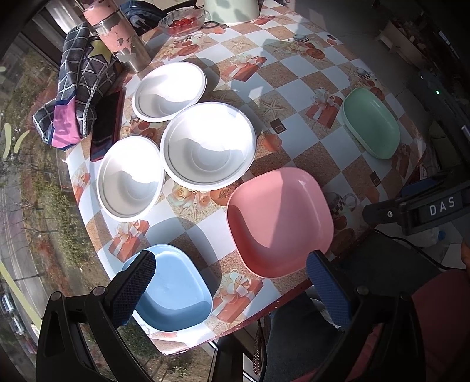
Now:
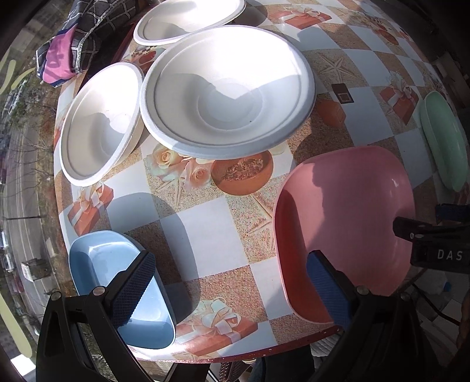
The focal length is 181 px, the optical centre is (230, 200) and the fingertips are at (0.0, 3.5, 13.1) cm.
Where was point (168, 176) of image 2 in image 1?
[186, 204]
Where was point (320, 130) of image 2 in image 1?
[267, 155]
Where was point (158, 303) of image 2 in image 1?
[196, 287]
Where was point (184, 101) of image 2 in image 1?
[185, 157]
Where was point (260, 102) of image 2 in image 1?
[228, 150]
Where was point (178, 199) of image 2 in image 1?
[195, 216]
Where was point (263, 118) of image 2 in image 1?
[232, 159]
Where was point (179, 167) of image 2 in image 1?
[191, 198]
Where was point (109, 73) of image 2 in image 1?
[126, 142]
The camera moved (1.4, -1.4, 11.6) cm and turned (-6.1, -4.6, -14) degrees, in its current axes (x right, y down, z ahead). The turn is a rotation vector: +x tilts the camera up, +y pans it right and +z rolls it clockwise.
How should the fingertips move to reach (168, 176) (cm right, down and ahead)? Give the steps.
Match in image 1: (186, 204)
Lens distortion: small
Without the rotation = (186, 204) rotated by (6.1, 4.6, 14) degrees = (203, 176)
Parallax in x = 203 - 168 = 35 px
Pixels from centre = 203 - 230 = -27 px
Depth = (focal length · move right - pixels from centre · move ahead) / parallax = (181 · 1.4 - (-27) · 11.6) / 35 = (253.4 - (-313.2)) / 35 = 566.6 / 35 = 16.2 cm
Right of the camera ≈ -5.9 cm
Down from the camera ≈ -2.2 cm
From the fingertips = (right, down, depth) - fingertips = (-5.9, -2.2, 16.2) - (0.0, 3.5, 13.1) = (-5.9, -5.7, 3.1) cm
Between the fingers? no
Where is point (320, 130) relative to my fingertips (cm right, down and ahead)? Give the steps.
Match in image 1: (267, 155)
Lens distortion: too large to triangulate
Estimated depth ≈ 13.9 cm
Right of the camera ≈ 8.1 cm
Down from the camera ≈ -6.3 cm
From the fingertips = (right, down, depth) - fingertips = (8.1, -6.3, 13.9) - (0.0, 3.5, 13.1) = (8.1, -9.8, 0.8) cm
Between the fingers? no
